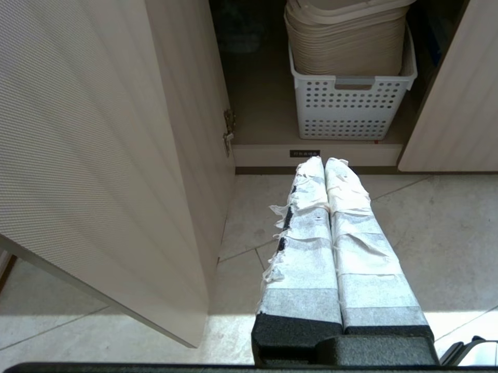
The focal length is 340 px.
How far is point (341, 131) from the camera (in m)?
0.828
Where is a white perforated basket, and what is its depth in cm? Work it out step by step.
Location: (347, 104)
Edges: (295, 96), (413, 80)
Apparent size = √((413 − 295)² + (96 − 80)²) = 119 px
Physical size ≈ 24.6 cm
Depth = focal length × physical size / apparent size = 340 × 24.6 / 119 = 70.3 cm
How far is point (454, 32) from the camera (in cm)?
52.8
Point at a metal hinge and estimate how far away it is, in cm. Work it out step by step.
Location: (229, 115)
Edges: (227, 156), (229, 109)
Apparent size = √((229 − 227)² + (156 − 109)²) = 47 px
Physical size ≈ 10.7 cm
Depth = focal length × physical size / apparent size = 340 × 10.7 / 47 = 77.4 cm
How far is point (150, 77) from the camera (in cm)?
35.5
